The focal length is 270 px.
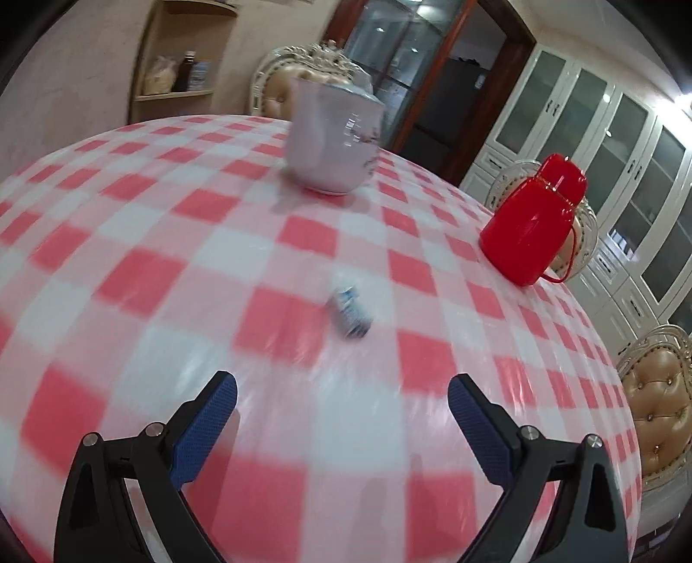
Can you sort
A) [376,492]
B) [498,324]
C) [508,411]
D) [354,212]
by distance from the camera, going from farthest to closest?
[354,212] > [498,324] > [508,411] > [376,492]

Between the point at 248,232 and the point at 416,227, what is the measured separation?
0.774 ft

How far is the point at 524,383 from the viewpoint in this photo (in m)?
0.211

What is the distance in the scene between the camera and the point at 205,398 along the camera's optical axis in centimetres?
8.8

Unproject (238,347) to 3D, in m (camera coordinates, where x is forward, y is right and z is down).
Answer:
(0.144, -0.058, 0.027)

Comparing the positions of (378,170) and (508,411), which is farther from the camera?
(378,170)

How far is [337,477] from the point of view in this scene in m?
0.112

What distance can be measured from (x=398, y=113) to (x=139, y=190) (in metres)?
1.652

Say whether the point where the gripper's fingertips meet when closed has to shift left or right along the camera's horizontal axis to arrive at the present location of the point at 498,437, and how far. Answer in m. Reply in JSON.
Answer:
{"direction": "right", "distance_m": 0.052}

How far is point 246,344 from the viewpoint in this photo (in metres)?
0.147

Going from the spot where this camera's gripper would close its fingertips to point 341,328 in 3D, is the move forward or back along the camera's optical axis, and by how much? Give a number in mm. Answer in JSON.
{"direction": "forward", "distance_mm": 51}

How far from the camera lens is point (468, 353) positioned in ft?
0.690

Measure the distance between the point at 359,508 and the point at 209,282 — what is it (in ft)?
0.541

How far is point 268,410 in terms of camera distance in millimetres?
125

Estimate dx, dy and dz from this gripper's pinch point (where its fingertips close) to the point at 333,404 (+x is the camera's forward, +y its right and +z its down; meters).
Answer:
(0.010, -0.004, 0.023)

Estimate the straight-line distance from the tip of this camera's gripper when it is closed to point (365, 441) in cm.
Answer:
4.5

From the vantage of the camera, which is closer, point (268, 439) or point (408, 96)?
point (268, 439)

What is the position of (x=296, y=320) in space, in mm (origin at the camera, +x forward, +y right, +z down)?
(172, -29, 13)

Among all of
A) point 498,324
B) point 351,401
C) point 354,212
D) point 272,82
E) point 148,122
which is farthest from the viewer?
point 272,82

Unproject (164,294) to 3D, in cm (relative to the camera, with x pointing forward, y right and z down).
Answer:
(14.6, -11.4, -0.4)

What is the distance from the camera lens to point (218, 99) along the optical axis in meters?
0.771

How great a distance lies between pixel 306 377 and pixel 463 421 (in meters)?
0.088

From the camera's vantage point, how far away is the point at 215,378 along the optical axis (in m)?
0.103

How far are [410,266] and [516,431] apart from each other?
0.723ft

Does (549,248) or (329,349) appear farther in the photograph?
(549,248)

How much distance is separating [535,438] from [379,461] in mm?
87

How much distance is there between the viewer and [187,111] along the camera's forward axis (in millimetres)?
673
